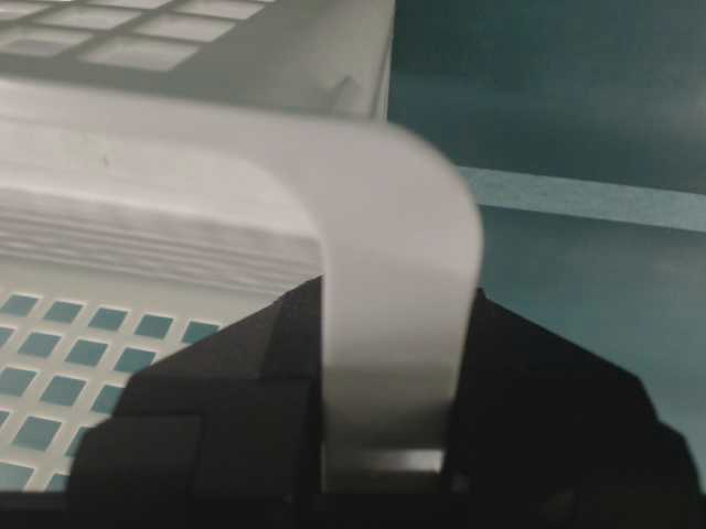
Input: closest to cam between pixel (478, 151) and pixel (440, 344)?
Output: Pixel (440, 344).
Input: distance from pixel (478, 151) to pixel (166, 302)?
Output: They're about 115 mm apart.
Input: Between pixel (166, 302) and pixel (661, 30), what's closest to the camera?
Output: Pixel (661, 30) sits closer.
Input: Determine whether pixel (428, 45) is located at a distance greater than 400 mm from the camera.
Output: No
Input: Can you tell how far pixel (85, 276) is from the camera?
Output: I'd say 250 mm.
